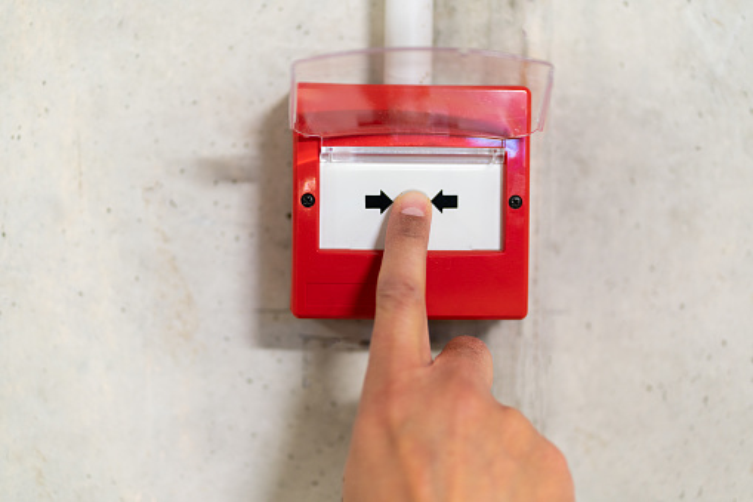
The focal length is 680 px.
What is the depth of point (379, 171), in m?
0.255
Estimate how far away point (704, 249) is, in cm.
27.9
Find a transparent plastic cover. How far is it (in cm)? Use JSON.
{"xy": [420, 92], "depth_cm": 24.3}
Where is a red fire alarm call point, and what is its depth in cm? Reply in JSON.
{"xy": [423, 153], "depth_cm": 25.4}
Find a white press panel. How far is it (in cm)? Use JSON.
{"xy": [404, 175], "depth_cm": 25.5}
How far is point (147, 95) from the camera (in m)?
0.282
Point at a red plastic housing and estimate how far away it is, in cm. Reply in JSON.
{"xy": [407, 128], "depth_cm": 25.1}
